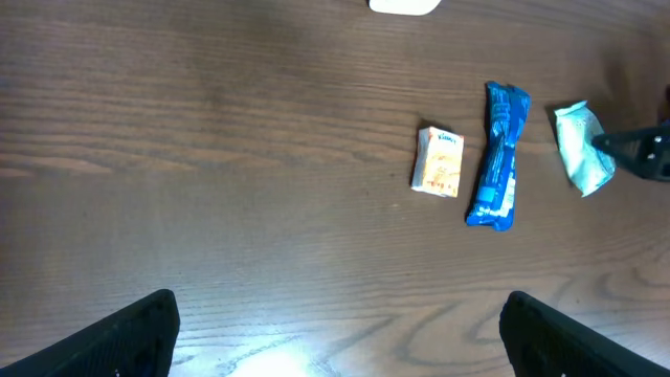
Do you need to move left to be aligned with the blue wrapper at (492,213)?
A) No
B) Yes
A
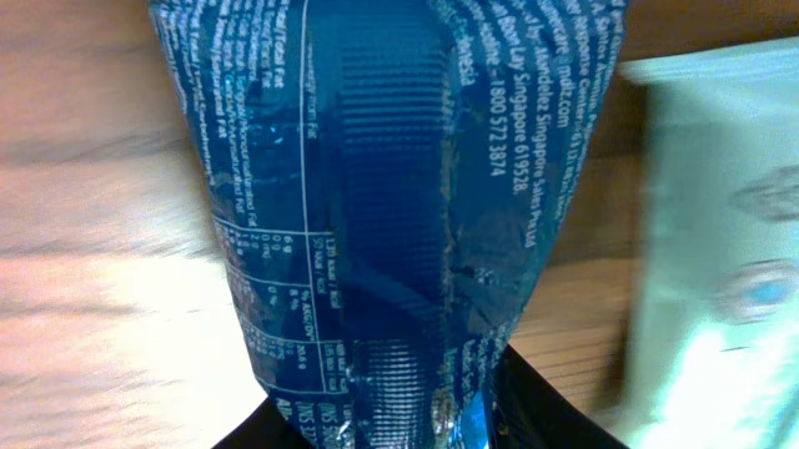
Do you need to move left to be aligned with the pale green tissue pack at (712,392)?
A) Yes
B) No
B
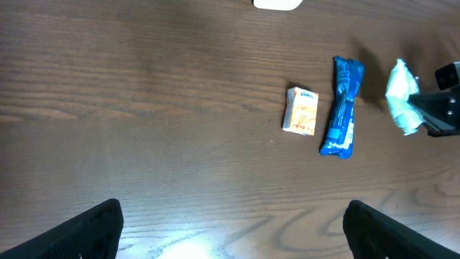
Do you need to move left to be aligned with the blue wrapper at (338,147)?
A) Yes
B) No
B
